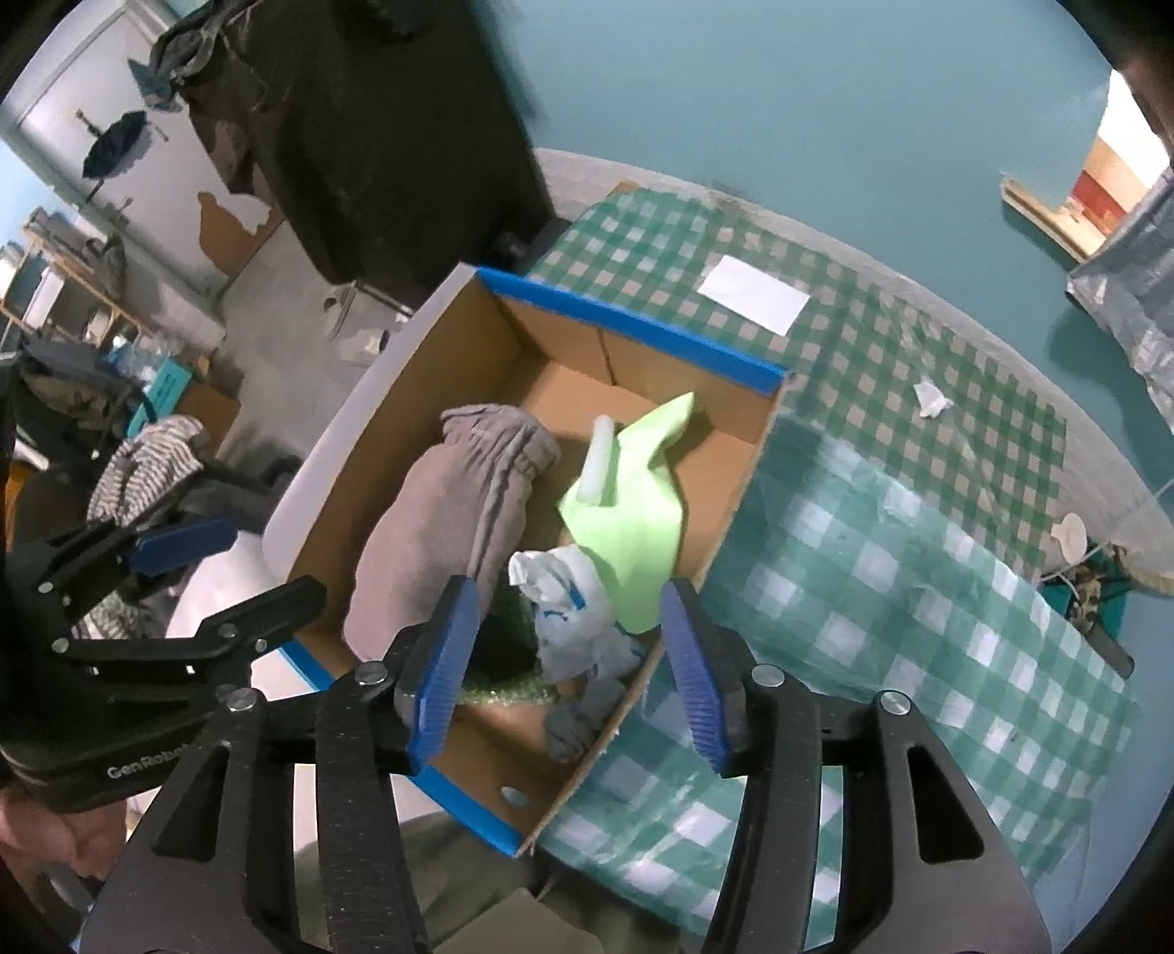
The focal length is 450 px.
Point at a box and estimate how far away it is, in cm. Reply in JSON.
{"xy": [495, 336], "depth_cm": 35.1}
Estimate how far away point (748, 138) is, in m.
0.594
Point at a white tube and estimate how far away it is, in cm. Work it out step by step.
Pixel: (593, 478)
Opposite edges: (588, 505), (606, 416)
Apparent size = √((606 - 588)² + (505 - 416)²) = 91 px
Actual size ≈ 6.7 cm
Distance from the camera = focal length × actual size / apparent size = 450 × 6.7 / 91 = 33.1 cm
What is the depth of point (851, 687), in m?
0.254
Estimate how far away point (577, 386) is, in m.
0.372
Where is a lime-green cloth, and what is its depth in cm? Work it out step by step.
Pixel: (629, 534)
Opposite edges: (560, 503), (682, 514)
Apparent size = √((682 - 560)² + (514 - 503)²) = 122 px
Actual size ≈ 8.9 cm
Distance from the camera = focal length × actual size / apparent size = 450 × 8.9 / 122 = 32.8 cm
